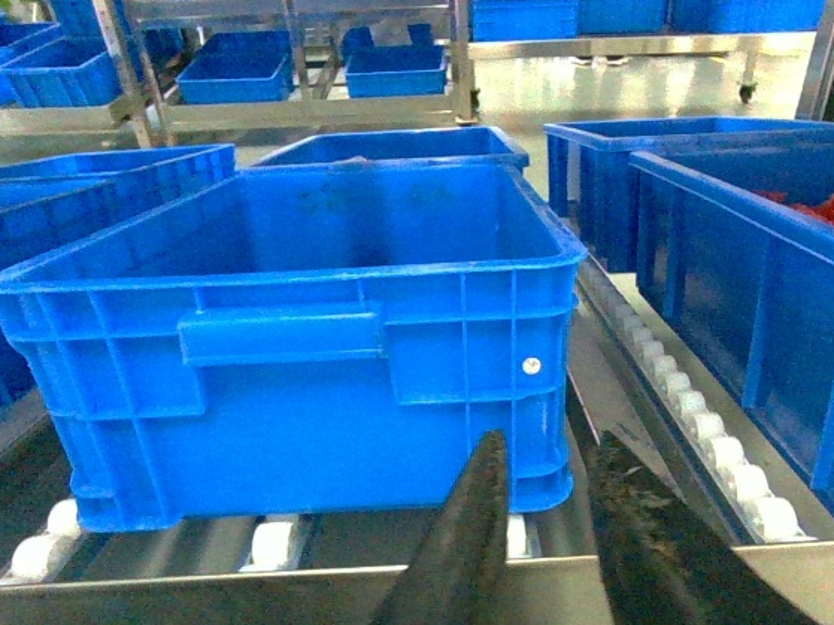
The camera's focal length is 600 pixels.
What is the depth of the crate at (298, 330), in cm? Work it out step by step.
Actual span: about 30.1 cm
Opposite edges: (10, 344), (571, 317)
Span in pixels = sqrt((571 - 10)^2 + (344 - 317)^2) = 562 px
Depth = focal length * actual span / span in pixels = 600 * 30.1 / 562 = 32.1 cm
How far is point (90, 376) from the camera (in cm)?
32.3
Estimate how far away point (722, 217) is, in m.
0.493
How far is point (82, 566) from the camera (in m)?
0.399
